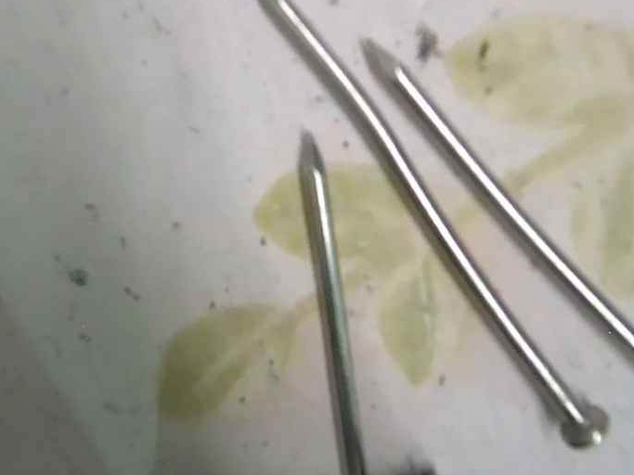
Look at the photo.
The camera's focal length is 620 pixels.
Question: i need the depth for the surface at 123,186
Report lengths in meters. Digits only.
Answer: 0.092

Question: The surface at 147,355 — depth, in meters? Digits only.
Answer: 0.100

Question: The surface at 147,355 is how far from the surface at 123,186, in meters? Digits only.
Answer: 0.026

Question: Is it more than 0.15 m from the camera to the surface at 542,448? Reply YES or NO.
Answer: NO

